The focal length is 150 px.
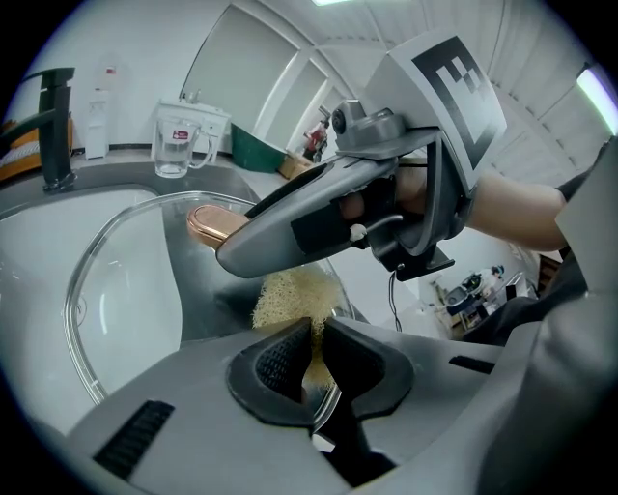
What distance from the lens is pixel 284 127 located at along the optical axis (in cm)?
279.7

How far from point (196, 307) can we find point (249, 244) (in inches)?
3.21

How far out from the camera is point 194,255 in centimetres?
13.1

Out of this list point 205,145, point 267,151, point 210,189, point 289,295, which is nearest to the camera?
point 289,295

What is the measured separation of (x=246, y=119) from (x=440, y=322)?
5625 mm

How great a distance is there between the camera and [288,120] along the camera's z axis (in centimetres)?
271.1

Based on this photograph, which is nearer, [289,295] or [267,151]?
[289,295]

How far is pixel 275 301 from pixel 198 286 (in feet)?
0.268

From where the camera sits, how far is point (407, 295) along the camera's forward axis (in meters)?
0.919

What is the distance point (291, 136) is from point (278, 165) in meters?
1.045

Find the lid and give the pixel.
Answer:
(126, 289)

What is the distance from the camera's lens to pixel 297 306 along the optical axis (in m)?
0.091

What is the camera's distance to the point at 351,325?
2.82 inches

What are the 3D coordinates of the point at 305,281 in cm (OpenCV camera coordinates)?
(-0.6, 2.4, 9.9)

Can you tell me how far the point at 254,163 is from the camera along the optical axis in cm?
240.3

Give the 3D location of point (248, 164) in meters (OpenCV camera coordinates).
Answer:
(-1.197, -1.498, 2.343)

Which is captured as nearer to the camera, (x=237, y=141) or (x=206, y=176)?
(x=206, y=176)

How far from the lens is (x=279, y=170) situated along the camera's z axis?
9.859 ft
